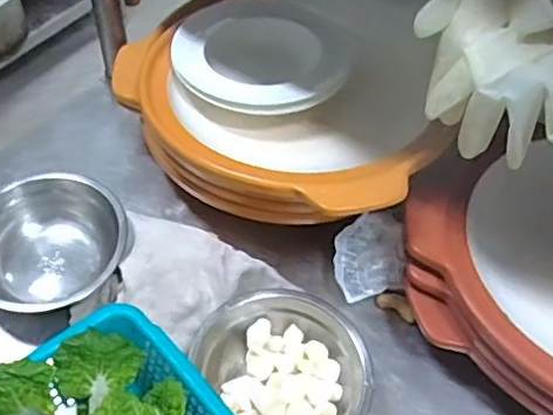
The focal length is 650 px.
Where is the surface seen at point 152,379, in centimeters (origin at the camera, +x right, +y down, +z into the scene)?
(-11.6, 16.0, 60.5)

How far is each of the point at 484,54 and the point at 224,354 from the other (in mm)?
376

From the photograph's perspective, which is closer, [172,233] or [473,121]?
[473,121]

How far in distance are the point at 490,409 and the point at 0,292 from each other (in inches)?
20.44

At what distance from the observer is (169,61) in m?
0.77

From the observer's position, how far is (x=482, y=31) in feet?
1.69

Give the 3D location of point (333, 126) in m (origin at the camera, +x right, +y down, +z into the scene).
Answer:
(0.066, -0.095, 0.761)

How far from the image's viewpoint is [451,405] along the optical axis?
0.67 meters

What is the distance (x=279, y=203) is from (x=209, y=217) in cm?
9.9

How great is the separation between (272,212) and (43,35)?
66.87 inches

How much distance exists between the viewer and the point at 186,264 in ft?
2.31

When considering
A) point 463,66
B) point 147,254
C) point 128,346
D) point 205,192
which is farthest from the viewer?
point 205,192

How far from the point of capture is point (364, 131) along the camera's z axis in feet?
2.46

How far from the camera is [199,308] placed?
2.258ft

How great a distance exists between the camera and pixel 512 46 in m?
0.51

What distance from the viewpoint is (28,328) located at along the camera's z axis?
705 millimetres

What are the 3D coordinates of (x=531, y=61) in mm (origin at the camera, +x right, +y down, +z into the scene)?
(195, -111, 505)

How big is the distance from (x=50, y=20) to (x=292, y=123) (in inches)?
65.93

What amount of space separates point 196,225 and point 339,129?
0.21 metres

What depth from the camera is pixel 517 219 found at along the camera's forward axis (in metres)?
0.73

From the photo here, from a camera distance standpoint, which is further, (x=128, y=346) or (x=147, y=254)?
(x=147, y=254)

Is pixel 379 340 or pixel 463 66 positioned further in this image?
pixel 379 340

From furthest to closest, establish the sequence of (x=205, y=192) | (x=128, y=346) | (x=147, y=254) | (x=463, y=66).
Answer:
(x=205, y=192) > (x=147, y=254) > (x=128, y=346) > (x=463, y=66)
